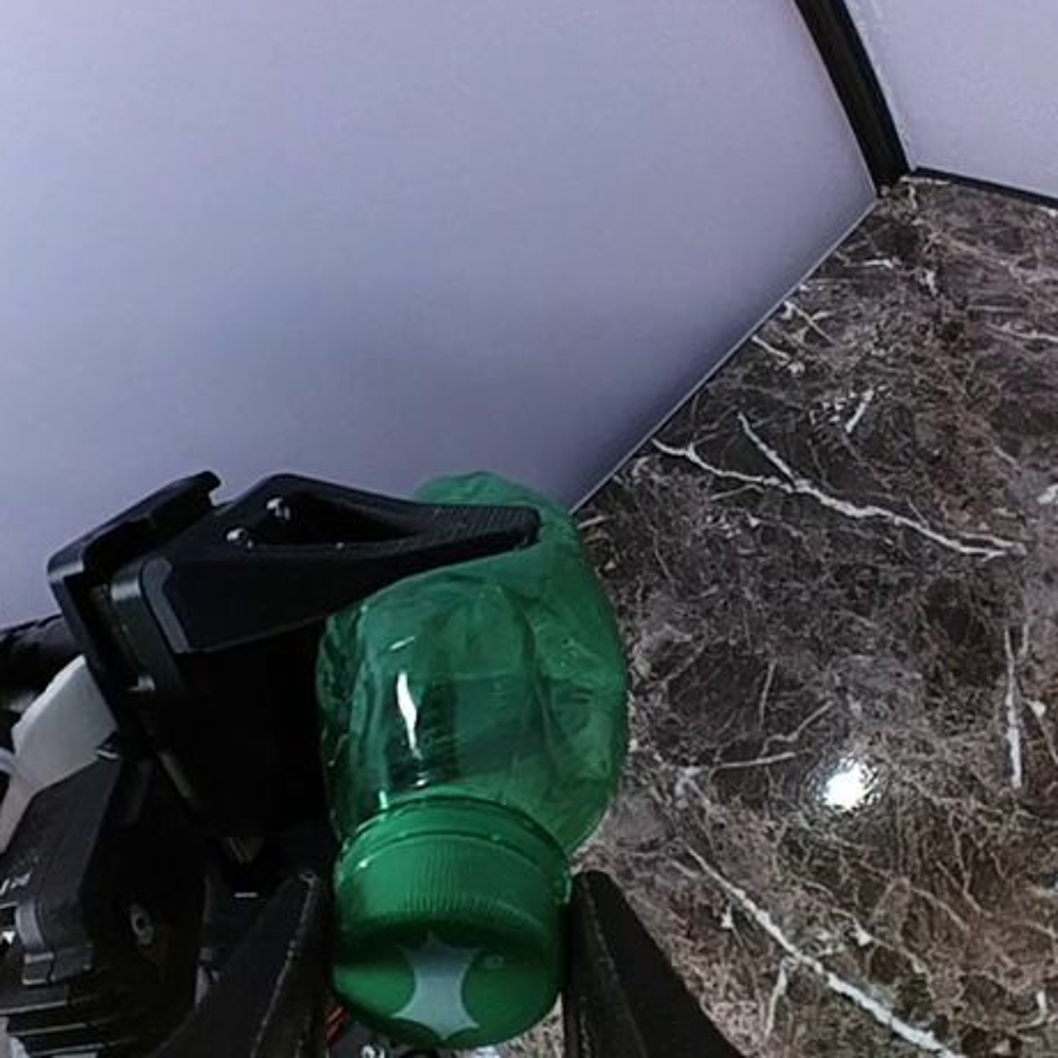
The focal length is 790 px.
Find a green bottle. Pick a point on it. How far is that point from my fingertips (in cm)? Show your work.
Where the fingertips would meet: pixel (450, 907), depth ≈ 9.4 cm
Green bottle: pixel (472, 684), depth ≈ 12.1 cm
Ahead = object depth − fingertip depth = 12.1 − 9.4 = 2.7 cm
Right of the fingertips ≈ 0.3 cm
Down from the fingertips ≈ -2.4 cm
Straight-line distance = √(ahead² + right² + down²) = √(2.7² + 0.3² + (-2.4)²) = 3.6 cm
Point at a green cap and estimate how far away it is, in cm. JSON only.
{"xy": [451, 886], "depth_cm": 8.3}
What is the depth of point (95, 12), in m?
0.36
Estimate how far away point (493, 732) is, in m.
0.12
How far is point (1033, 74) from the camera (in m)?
0.40
